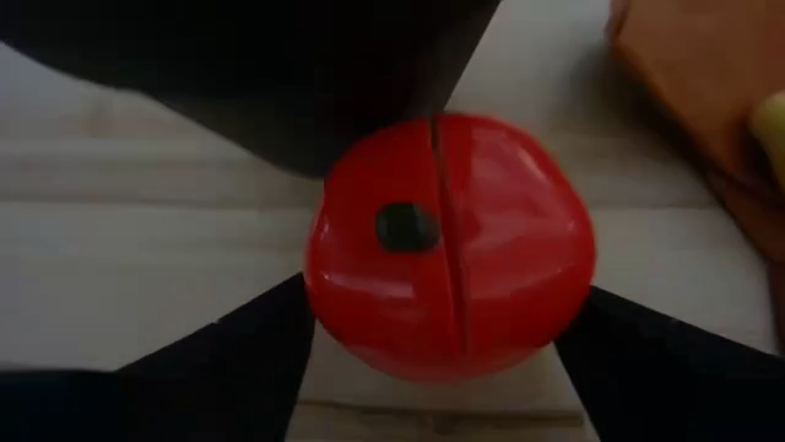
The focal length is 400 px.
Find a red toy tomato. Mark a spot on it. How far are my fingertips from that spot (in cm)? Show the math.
Where the fingertips would meet: pixel (431, 294), depth ≈ 11.0 cm
Red toy tomato: pixel (450, 258), depth ≈ 6.9 cm
Ahead = object depth - fingertip depth = 6.9 - 11.0 = -4.1 cm
Right of the fingertips ≈ 0.0 cm
Down from the fingertips ≈ -1.3 cm
Distance = √(ahead² + right² + down²) = √((-4.1)² + 0.0² + (-1.3)²) = 4.3 cm
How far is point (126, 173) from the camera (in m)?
0.138
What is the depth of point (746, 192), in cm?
12.0
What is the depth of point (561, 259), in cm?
7.1
